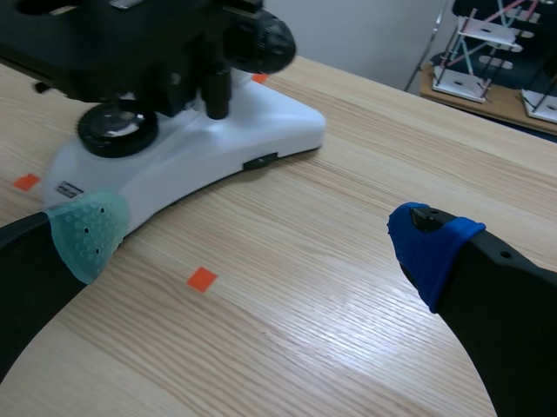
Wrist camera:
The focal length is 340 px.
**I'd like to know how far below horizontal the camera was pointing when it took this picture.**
52 degrees.

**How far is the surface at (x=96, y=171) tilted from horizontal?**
32 degrees.

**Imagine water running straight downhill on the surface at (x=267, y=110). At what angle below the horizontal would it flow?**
15 degrees.

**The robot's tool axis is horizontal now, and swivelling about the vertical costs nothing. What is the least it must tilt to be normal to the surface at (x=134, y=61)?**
3 degrees.

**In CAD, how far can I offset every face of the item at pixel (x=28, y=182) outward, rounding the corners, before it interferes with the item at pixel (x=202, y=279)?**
19.5 cm.

